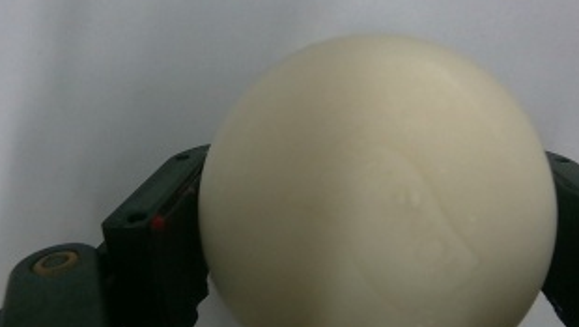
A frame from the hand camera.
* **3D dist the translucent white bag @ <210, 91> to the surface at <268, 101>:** Not found.
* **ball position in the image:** <378, 206>
